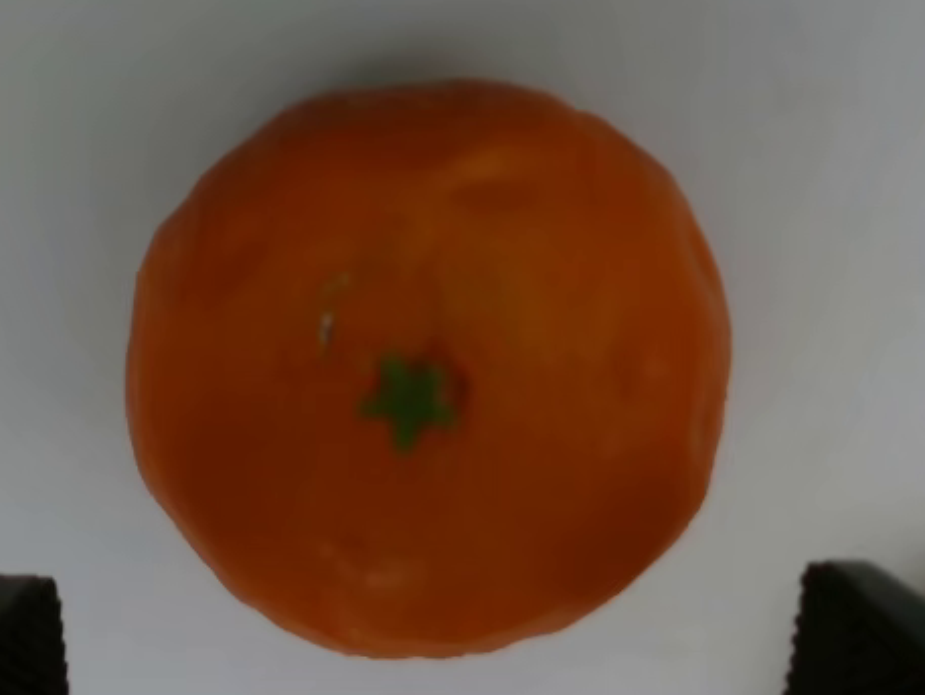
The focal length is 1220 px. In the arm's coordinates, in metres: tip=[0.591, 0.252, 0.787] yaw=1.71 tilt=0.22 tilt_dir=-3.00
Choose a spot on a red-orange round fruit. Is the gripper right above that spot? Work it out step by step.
Red-orange round fruit: at (432, 343)
Going straight down, the gripper lands at: (420, 537)
Offset right in the picture ≈ 0.002 m
Offset up in the picture ≈ 0.023 m
Picture right, in the arm's axes = (cos(yaw), sin(yaw)) = (cos(1.71), sin(1.71)) = (-0.139, 0.990)
Picture up, in the arm's axes = (-sin(yaw), cos(yaw)) = (-0.990, -0.139)
Move = offset right × picture right + offset up × picture up = 0.002 × (-0.139, 0.990) + 0.023 × (-0.990, -0.139) = (-0.023, -0.001) m
New position = tip + move = (0.591, 0.252) + (-0.023, -0.001) = (0.568, 0.251) m
Distance to move = √((-0.023)² + (-0.001)²) = 0.023 m
Lined up (within 0.02 m)? 0.023 ≥ 0.02, so no
